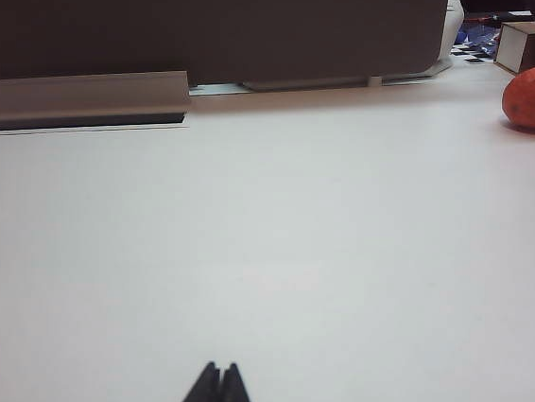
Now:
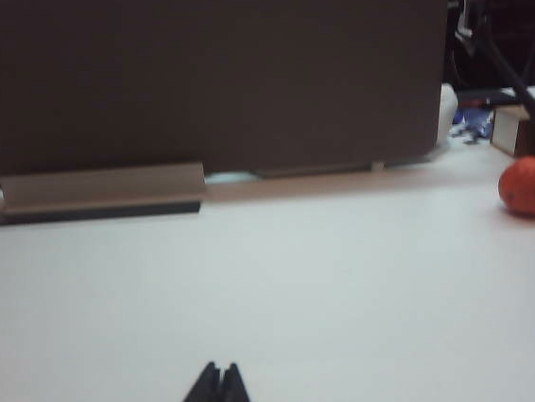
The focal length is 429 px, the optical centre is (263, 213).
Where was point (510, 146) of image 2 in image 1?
[515, 63]
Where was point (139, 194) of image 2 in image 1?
[119, 104]
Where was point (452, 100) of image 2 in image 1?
[459, 12]
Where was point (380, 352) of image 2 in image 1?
[374, 256]
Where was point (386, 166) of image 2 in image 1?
[383, 81]
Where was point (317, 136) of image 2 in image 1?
[312, 44]
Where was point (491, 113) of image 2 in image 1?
[497, 30]
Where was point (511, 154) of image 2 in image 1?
[516, 72]
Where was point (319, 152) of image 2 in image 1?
[314, 63]
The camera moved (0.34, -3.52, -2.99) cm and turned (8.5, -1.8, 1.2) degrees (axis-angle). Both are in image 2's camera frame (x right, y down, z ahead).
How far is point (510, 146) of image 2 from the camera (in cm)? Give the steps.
In image 1: (515, 63)
Lens distortion: small
Without the rotation = (515, 63) rotated by (-8.5, 1.8, -1.2) degrees = (520, 124)
Disparity in y = 124 - 146 = -22 px
Pixels from centre = 124 - 213 = -89 px
Depth = (focal length * move down - pixels from centre * move ahead) / disparity = (429 * (-3.52) - (-89) * (-2.99)) / (-22) = (-1510.08 - 266.11) / (-22) = -1776.19 / (-22) = 80.7 cm
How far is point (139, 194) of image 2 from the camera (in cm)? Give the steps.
In image 1: (119, 104)
Lens distortion: small
Without the rotation = (119, 104) rotated by (-8.5, 1.8, -1.2) degrees = (136, 173)
Disparity in y = 173 - 194 = -21 px
Pixels from centre = 173 - 213 = -40 px
Depth = (focal length * move down - pixels from centre * move ahead) / disparity = (429 * (-3.52) - (-40) * (-2.99)) / (-21) = (-1510.08 - 119.6) / (-21) = -1629.68 / (-21) = 77.6 cm
